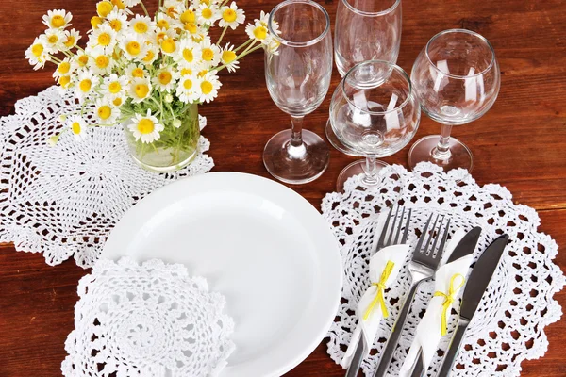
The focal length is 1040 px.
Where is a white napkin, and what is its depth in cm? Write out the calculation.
Location: (373, 292)
Edge pixels: (348, 366), (386, 215)
Size in pixels = √((386 - 348)² + (366 - 215)²) = 156 px
Actual size ≈ 13.4 cm
Distance from the camera = focal length × actual size / size in pixels = 1040 × 13.4 / 156 = 89.3 cm
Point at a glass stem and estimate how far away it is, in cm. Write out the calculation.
Location: (443, 144)
Edge pixels: (441, 160), (447, 124)
Size in pixels = √((447 - 441)² + (160 - 124)²) = 36 px
Actual size ≈ 3.5 cm
Distance from the camera = focal length × actual size / size in pixels = 1040 × 3.5 / 36 = 101.1 cm
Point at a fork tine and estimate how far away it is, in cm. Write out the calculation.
Location: (407, 227)
Edge pixels: (403, 242), (410, 209)
Size in pixels = √((410 - 403)² + (242 - 209)²) = 34 px
Actual size ≈ 3.0 cm
Distance from the camera = focal length × actual size / size in pixels = 1040 × 3.0 / 34 = 91.8 cm
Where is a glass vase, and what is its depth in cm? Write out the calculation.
Location: (168, 143)
Edge pixels: (134, 160), (199, 127)
Size in pixels = √((199 - 134)² + (160 - 127)²) = 73 px
Actual size ≈ 6.8 cm
Distance from the camera = focal length × actual size / size in pixels = 1040 × 6.8 / 73 = 96.9 cm
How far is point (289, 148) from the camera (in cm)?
100.4
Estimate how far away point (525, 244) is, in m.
0.94
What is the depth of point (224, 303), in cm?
88.1
